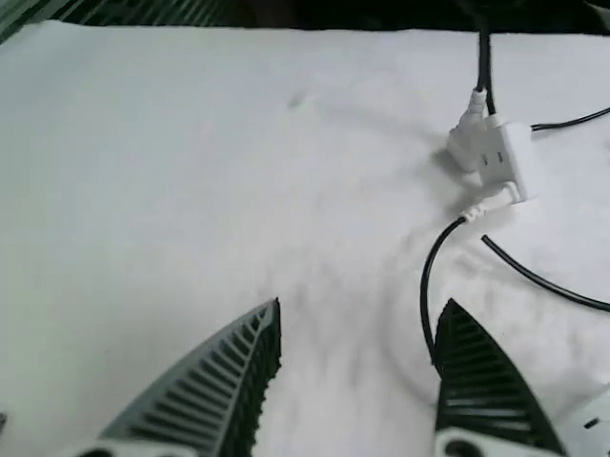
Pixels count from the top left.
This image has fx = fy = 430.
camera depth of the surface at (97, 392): 0.239 m
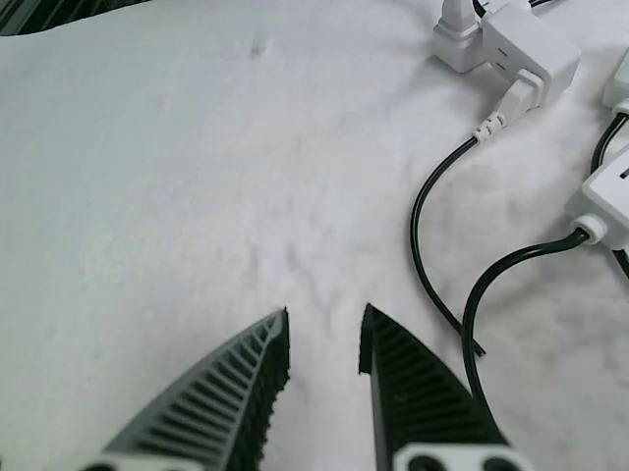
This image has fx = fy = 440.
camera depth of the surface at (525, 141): 0.226 m
